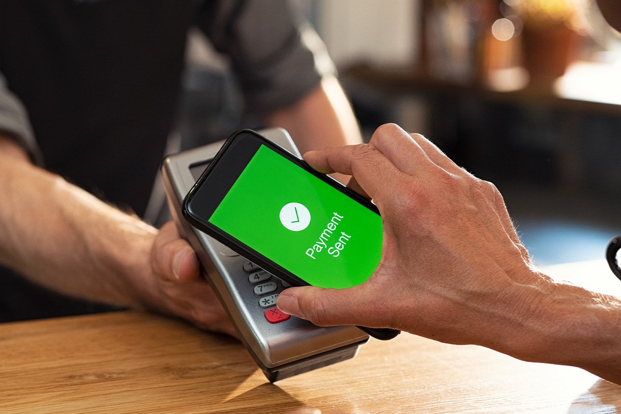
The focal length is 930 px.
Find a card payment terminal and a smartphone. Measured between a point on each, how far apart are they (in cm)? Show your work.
Card payment terminal: pixel (254, 284), depth: about 56.0 cm
Smartphone: pixel (286, 217), depth: about 55.0 cm
Offset in the image plane: about 4.5 cm
Depth offset = 56.0 - 55.0 = 1.0 cm
Straight-line distance = sqrt(offset in the image plane^2 + depth offset^2) = sqrt(4.5^2 + 1.0^2) = 4.6 cm
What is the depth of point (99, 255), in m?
0.70
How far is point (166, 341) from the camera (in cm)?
59.8
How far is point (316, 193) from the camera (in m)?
0.56
